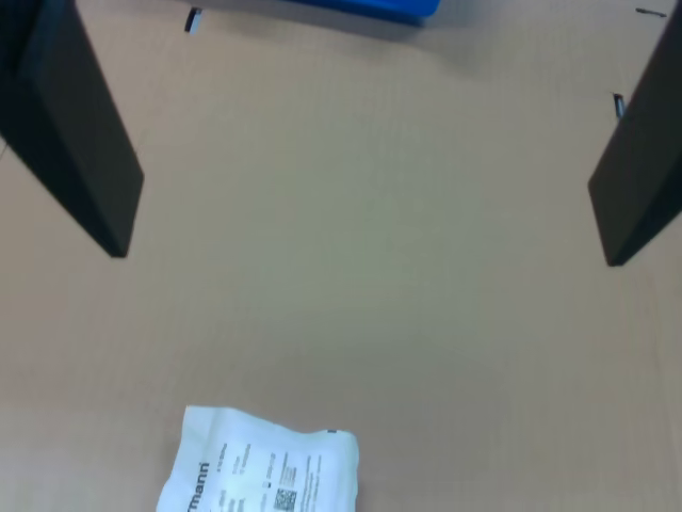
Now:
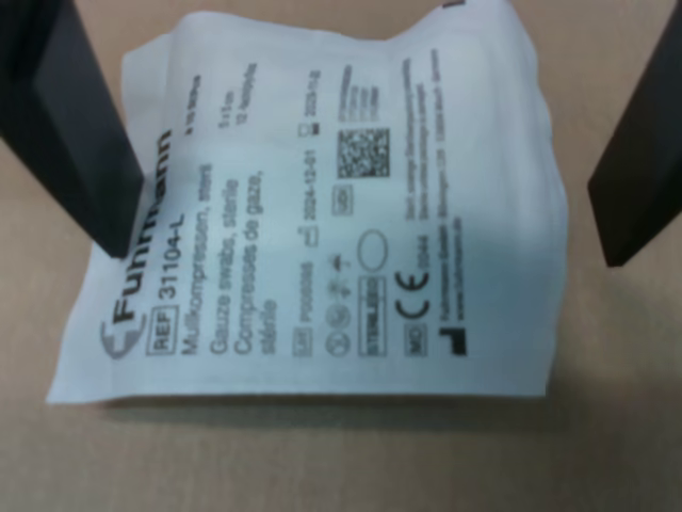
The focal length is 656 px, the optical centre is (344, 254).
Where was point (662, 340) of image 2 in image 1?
out of view
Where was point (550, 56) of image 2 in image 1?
[376, 410]
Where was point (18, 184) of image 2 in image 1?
[116, 462]
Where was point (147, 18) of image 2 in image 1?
[184, 367]
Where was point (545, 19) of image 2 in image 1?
[376, 388]
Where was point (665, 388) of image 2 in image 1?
out of view
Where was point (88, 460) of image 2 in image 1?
out of view
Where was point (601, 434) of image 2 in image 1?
out of view
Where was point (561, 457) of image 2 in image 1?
out of view
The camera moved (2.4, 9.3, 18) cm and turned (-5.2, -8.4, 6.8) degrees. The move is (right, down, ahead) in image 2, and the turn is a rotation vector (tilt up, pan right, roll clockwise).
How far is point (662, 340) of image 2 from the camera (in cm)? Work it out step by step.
Same point in image 1: out of view, so can't triangulate
Depth ≈ 13.1 cm
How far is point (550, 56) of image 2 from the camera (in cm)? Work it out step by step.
Same point in image 1: (376, 410)
Lens distortion: small
Without the rotation = (376, 410) rotated by (5.2, 8.4, -6.8) degrees = (487, 340)
Parallax in y = 340 - 56 = 284 px
Pixels from centre = 340 - 254 = 86 px
Depth = (focal length * move down - pixels from centre * move ahead) / parallax = (656 * 9.3 - 86 * 18) / 284 = (6100.8 - 1548) / 284 = 4552.8 / 284 = 16.0 cm
